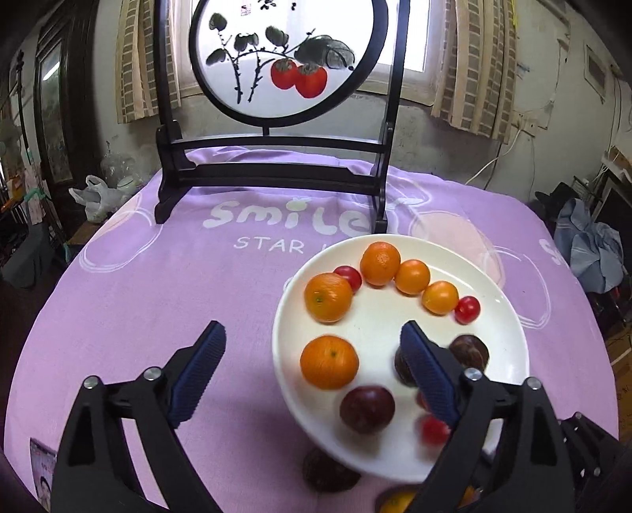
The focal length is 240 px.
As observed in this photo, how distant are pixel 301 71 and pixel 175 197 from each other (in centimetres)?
28.6

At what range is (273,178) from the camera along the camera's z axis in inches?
14.02

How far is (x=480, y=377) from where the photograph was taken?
64 mm

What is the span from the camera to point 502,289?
246 millimetres

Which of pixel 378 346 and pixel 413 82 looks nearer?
pixel 378 346

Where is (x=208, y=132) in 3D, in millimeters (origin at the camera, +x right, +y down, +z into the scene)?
(-452, -554, 882)

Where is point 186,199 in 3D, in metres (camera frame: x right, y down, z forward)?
(-0.223, -0.108, 0.380)

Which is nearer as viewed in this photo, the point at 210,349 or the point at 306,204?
the point at 210,349

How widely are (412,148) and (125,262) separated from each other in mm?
1011

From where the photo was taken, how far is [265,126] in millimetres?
297

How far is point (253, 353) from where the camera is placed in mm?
199

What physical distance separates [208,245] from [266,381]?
18.6 cm

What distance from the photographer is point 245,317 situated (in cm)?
22.5

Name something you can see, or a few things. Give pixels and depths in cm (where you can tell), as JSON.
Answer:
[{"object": "red tomato", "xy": [433, 430], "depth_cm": 12.7}, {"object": "orange fruit", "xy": [397, 503]}, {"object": "dark round fruit", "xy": [328, 472]}, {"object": "dark brown fruit", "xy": [403, 369]}]

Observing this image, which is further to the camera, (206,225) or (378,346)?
(206,225)

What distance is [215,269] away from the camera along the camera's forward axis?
0.862ft

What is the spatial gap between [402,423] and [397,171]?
0.446 metres

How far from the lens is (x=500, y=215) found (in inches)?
14.47
